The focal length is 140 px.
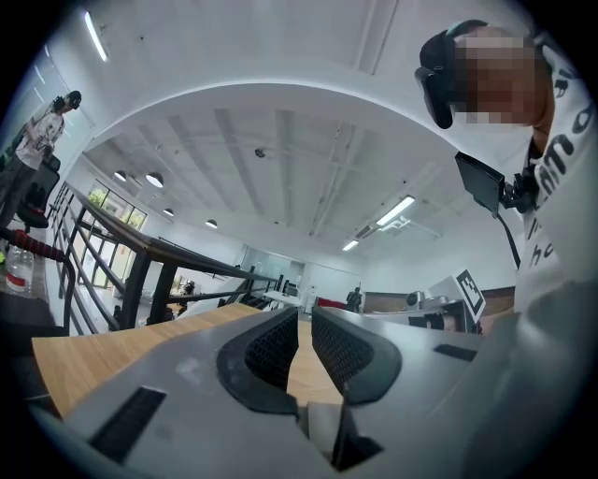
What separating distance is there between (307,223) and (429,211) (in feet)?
13.734

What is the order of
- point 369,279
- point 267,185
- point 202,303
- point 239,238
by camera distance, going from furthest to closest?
point 239,238 > point 369,279 > point 267,185 > point 202,303

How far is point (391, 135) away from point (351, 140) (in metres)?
1.639

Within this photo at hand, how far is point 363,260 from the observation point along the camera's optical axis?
610.7 cm

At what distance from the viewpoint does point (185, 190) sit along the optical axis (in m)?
5.110

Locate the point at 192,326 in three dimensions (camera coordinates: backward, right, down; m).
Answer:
(-0.419, -0.429, 0.339)

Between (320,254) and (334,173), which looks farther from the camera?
(320,254)

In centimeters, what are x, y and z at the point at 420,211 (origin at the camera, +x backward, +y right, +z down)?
(-251.8, 255.0, -59.4)

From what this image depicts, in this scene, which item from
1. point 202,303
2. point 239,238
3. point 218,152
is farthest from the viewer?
point 239,238

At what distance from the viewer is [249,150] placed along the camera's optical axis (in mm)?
3189

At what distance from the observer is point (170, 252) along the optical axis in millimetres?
460

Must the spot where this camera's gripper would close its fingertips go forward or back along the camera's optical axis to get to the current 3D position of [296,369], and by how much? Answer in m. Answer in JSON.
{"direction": "forward", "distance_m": 0.273}

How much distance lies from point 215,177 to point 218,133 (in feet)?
6.842

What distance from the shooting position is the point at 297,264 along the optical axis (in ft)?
20.928

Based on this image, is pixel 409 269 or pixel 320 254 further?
pixel 320 254

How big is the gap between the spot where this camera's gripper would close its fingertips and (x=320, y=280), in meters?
6.046

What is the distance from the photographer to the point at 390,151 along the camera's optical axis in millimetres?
2071

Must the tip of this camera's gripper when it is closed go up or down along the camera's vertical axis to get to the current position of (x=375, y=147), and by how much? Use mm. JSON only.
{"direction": "up", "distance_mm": 1718}

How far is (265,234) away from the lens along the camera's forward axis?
252.63 inches

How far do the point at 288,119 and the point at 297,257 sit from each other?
16.599 feet

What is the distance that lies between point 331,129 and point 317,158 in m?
0.674

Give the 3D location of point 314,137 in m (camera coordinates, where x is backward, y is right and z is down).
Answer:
(-2.441, 0.244, -2.000)

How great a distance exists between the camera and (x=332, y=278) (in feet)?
19.292

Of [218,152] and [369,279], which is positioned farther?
[369,279]

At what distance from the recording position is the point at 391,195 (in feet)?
9.937

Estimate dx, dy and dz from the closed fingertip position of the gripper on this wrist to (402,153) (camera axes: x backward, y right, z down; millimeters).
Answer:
(-1893, 1791, -1590)

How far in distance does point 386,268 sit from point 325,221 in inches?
110.39
